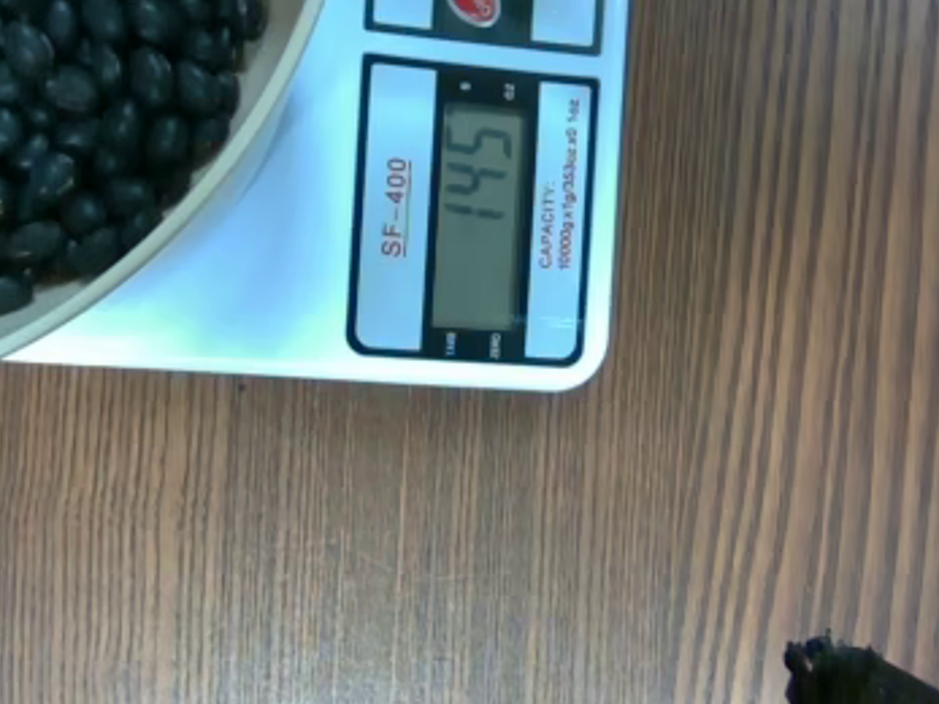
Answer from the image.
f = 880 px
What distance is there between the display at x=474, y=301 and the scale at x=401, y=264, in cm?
Around 1.9 centimeters.
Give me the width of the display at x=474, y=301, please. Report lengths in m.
Close to 0.019 meters.
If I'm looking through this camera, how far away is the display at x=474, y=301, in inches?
I'd say 8.0 inches.
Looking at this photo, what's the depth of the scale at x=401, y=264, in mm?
Approximately 199 millimeters.
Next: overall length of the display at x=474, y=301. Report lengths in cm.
Approximately 5.1 centimeters.
